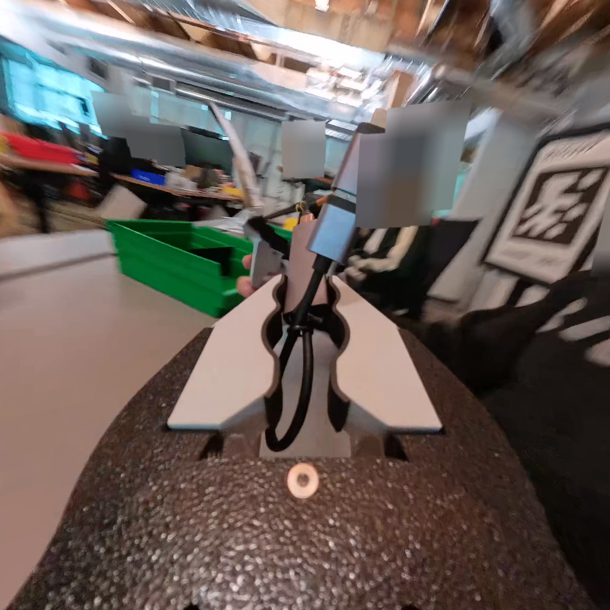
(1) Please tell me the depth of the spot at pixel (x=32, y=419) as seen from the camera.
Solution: 220mm
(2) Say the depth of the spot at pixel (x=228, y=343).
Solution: 88mm
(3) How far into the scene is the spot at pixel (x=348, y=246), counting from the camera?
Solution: 101mm
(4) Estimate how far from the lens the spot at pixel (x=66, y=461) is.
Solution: 198mm
